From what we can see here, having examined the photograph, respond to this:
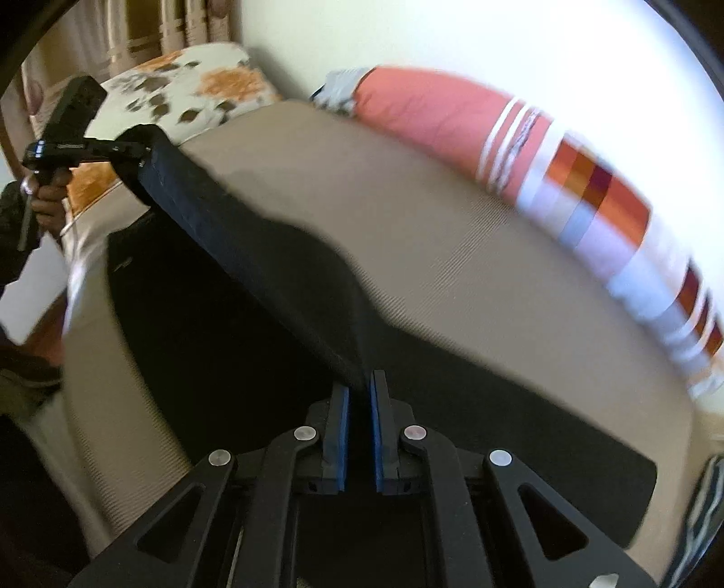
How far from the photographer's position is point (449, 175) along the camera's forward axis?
395mm

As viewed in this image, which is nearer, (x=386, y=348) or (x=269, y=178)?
(x=386, y=348)

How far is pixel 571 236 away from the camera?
31.5 centimetres

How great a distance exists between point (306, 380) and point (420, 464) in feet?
0.521

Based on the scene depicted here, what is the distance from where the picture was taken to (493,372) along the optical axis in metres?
0.239

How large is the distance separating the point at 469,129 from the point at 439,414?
1.296 ft

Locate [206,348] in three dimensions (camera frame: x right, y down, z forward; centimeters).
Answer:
(-14.4, 3.9, 23.1)

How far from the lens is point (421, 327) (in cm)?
26.1

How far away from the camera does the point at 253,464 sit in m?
0.069

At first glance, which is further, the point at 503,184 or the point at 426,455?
the point at 503,184

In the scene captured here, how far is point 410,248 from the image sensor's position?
0.310 metres

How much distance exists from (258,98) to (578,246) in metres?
0.759

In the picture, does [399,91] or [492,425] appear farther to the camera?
[399,91]

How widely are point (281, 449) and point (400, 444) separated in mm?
36

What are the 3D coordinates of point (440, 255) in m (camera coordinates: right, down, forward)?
(0.092, -0.059, 0.308)

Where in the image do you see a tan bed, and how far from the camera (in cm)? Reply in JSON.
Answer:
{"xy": [452, 253], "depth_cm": 31.0}

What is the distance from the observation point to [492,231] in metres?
0.335

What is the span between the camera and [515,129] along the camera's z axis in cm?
29.3
